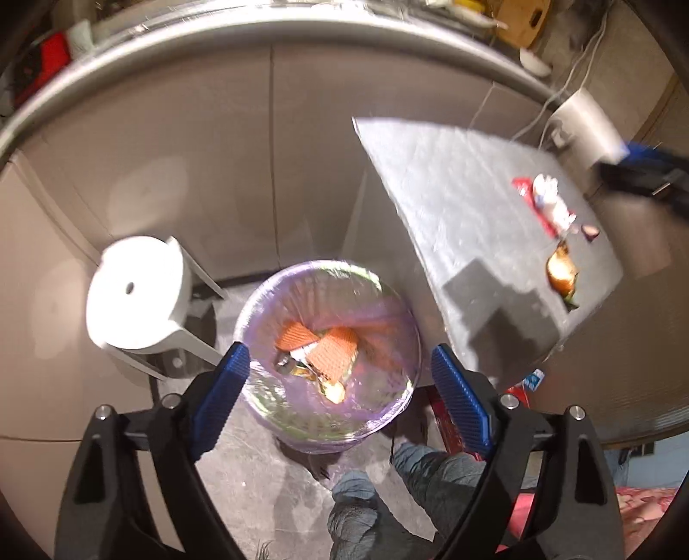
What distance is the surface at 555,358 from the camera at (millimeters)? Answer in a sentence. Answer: In camera coordinates, the surface at 555,358 has a depth of 626 mm.
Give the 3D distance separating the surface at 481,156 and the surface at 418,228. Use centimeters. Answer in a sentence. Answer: From the surface at 481,156 to the surface at 418,228 it is 24.2 cm.
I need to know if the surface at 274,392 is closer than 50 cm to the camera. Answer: yes
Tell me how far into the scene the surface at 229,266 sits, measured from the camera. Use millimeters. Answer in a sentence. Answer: The surface at 229,266 appears at a camera distance of 809 mm.
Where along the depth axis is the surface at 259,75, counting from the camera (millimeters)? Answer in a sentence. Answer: The surface at 259,75 is at a depth of 309 mm.
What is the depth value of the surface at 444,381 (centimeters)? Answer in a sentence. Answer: Relative to the camera, the surface at 444,381 sits at a depth of 9.5 cm.
